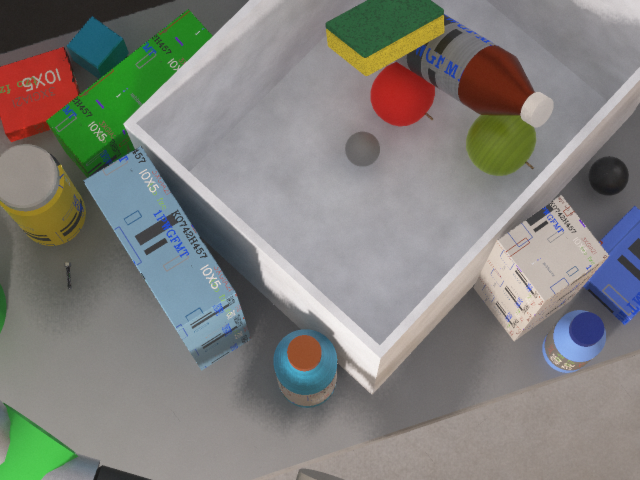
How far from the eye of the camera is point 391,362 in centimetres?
119.2

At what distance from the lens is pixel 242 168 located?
4.411 feet

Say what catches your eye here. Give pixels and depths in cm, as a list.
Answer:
- block [97,48]: 133.7 cm
- bottle [478,74]: 120.5 cm

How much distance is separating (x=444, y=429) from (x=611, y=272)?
0.880 meters

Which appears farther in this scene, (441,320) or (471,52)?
(441,320)

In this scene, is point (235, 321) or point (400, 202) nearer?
point (235, 321)

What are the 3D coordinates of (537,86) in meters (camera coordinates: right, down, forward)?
(0.227, -0.160, 1.365)

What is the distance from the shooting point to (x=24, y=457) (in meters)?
1.083

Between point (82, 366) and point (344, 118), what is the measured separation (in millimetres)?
367

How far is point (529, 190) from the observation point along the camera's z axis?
1.110 meters

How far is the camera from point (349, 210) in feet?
4.371

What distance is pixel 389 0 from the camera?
1.235m

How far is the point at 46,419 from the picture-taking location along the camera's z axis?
1.284m

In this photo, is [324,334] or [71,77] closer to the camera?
[324,334]

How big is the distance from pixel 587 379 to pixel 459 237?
0.897m

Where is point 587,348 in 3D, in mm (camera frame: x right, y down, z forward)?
(246, 100, 1203)

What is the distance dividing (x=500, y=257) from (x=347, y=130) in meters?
0.272

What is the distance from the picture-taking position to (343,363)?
1.266 meters
